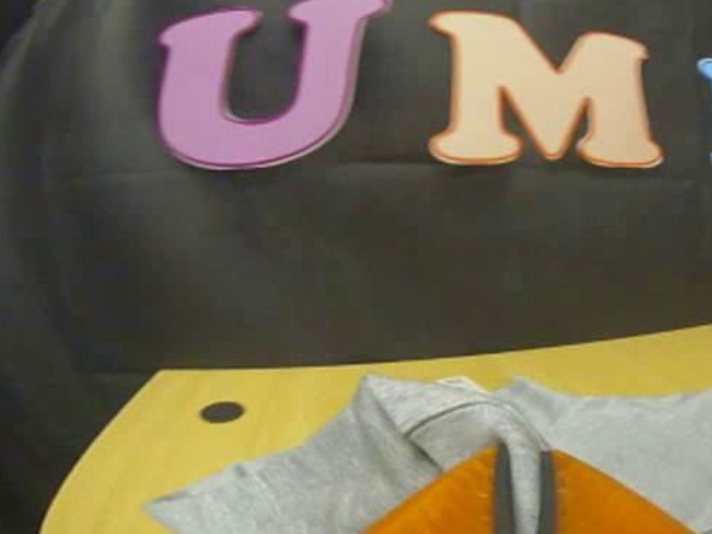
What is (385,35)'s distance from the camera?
521mm

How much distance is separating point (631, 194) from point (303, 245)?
1.550ft

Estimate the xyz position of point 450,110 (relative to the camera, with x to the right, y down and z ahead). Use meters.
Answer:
(0.107, -0.223, 0.545)

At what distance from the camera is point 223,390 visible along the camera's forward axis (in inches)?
21.94

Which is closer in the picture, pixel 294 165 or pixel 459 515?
pixel 459 515

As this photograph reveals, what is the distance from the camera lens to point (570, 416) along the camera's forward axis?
38.4 cm

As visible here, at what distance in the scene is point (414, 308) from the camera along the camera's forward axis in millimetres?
593

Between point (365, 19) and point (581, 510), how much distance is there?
1.974ft

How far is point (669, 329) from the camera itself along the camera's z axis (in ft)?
2.02

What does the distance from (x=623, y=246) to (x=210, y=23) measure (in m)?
0.69

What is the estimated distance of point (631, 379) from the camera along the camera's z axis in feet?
1.54

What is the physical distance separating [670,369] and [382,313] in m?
0.39

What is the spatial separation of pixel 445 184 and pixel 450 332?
0.726 ft

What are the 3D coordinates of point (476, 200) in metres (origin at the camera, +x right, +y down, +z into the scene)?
(0.151, -0.097, 0.571)

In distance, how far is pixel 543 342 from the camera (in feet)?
2.02

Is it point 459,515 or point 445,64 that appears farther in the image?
point 445,64

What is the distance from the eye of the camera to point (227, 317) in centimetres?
58.4

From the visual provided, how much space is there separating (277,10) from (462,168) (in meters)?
0.35

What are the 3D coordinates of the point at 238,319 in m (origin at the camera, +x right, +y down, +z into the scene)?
(-0.156, 0.072, 0.584)

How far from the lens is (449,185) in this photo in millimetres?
563
